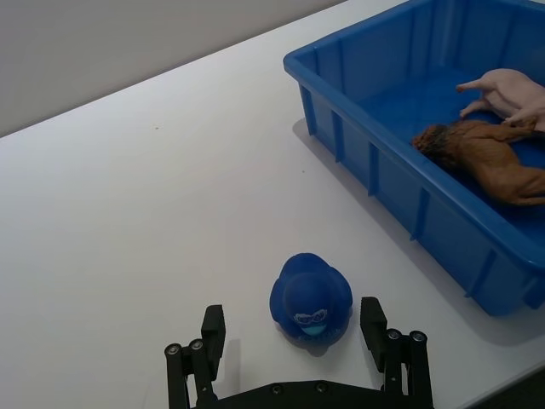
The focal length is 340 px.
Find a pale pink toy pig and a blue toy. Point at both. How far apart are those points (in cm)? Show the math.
Pale pink toy pig: pixel (512, 95), depth: about 25.0 cm
Blue toy: pixel (311, 296), depth: about 16.6 cm
Gap in the image plane: about 20.4 cm
Depth gap = 25.0 - 16.6 = 8.4 cm
Distance = sqrt(gap in the image plane^2 + depth gap^2) = sqrt(20.4^2 + 8.4^2) = 22.1 cm
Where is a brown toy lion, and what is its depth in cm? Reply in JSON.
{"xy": [473, 146], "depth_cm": 21.9}
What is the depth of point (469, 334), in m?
0.178
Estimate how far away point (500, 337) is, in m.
0.174
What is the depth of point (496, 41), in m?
0.279
